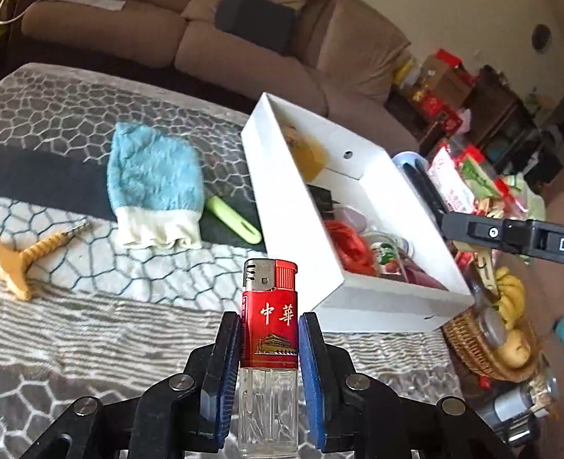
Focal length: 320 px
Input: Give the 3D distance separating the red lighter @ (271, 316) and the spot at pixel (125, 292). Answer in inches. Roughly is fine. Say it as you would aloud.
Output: Eight inches.
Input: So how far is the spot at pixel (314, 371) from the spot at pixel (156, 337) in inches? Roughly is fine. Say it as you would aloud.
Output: Nine inches.
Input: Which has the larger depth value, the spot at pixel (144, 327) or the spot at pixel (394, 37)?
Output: The spot at pixel (394, 37).
